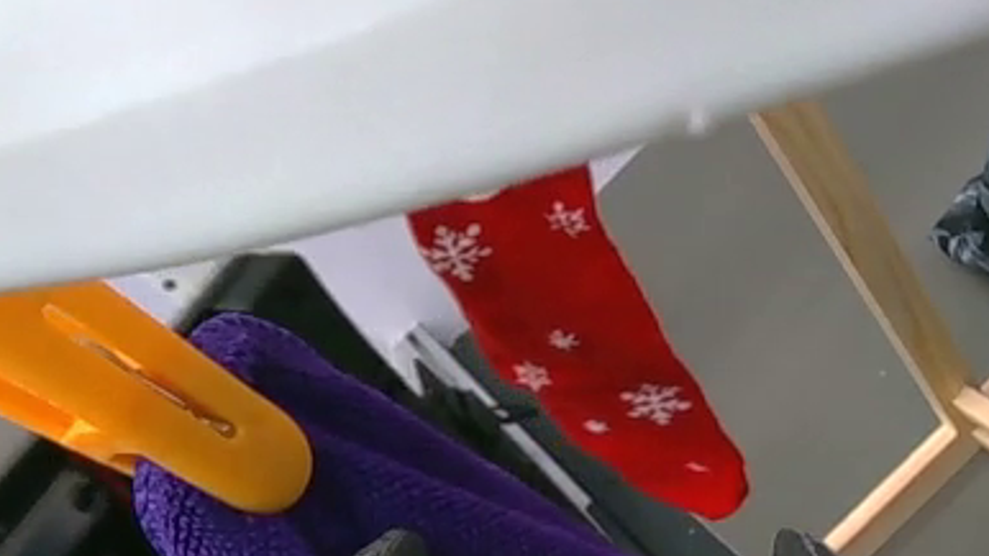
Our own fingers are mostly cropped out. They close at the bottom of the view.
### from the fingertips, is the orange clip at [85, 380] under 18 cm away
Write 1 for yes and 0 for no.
1

